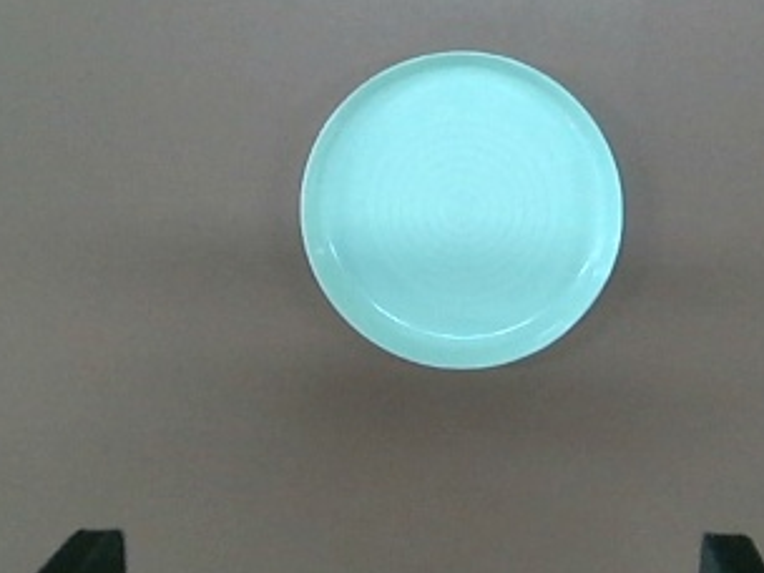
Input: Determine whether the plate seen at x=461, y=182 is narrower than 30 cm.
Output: Yes
